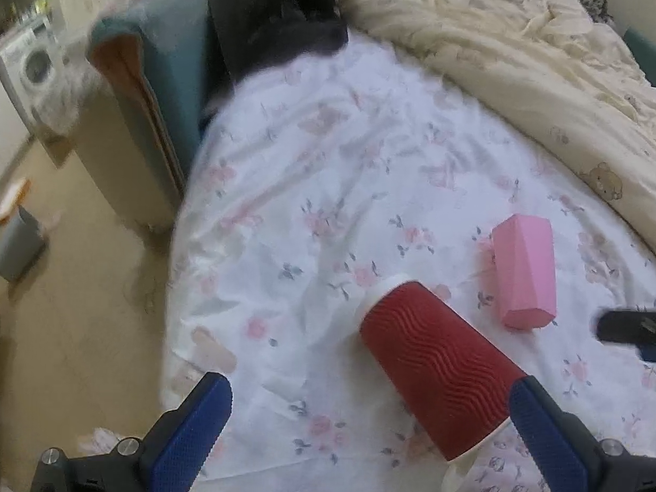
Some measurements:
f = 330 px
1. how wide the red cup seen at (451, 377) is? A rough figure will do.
About 67 mm, judging by the image.
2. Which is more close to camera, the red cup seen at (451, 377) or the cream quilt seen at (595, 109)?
The red cup is the nearer one.
